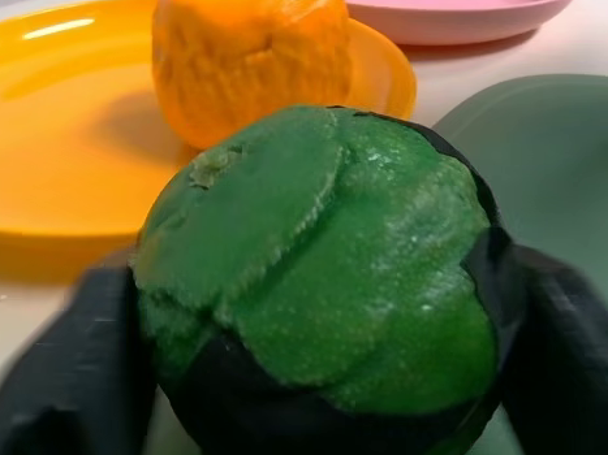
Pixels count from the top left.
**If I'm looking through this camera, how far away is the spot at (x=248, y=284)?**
2.4 in

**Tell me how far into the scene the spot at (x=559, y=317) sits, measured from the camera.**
2.8 in

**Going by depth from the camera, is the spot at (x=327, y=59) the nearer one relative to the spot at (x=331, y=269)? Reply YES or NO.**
NO

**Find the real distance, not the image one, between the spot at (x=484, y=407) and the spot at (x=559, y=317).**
0.6 in

